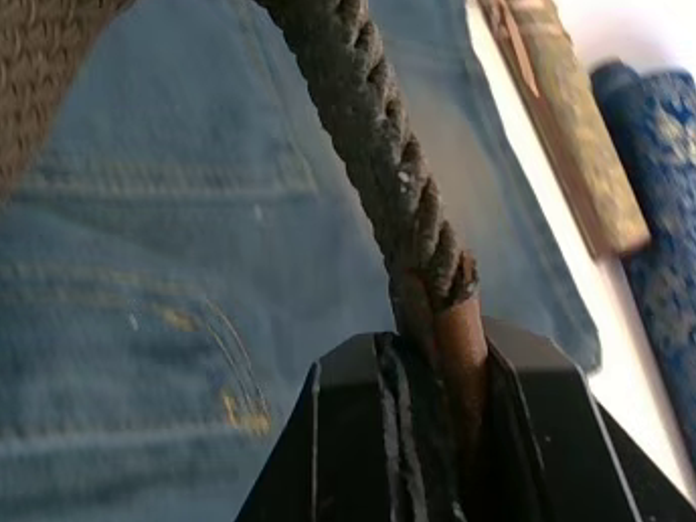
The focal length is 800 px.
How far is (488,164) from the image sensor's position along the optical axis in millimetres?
472

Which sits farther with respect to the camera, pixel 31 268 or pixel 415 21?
pixel 415 21

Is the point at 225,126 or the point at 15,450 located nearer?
the point at 15,450

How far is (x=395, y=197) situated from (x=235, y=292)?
172 millimetres

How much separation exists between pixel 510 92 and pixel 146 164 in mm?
392

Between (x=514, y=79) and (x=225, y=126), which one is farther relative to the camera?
(x=514, y=79)

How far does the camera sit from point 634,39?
0.664 metres

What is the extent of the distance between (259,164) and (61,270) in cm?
10.5

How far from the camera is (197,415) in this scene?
0.210 metres

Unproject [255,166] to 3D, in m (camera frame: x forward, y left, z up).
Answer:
(0.284, 0.031, 0.032)

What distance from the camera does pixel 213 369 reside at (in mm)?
221

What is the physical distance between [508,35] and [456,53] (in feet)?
0.378

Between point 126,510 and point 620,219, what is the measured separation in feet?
1.543

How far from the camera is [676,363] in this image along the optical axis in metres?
0.572

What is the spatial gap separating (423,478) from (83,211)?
167 millimetres

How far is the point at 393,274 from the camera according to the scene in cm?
7.9

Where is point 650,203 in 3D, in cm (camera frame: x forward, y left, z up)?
(59.0, -22.4, 4.2)

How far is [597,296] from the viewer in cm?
55.5

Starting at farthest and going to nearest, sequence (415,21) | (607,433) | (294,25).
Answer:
(415,21) → (294,25) → (607,433)

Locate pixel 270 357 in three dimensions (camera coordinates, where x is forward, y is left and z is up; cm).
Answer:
(24.2, 2.3, -2.9)

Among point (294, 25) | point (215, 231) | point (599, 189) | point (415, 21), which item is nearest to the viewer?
point (294, 25)

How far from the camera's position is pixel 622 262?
2.026 feet

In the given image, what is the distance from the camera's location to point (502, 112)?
55.0 centimetres
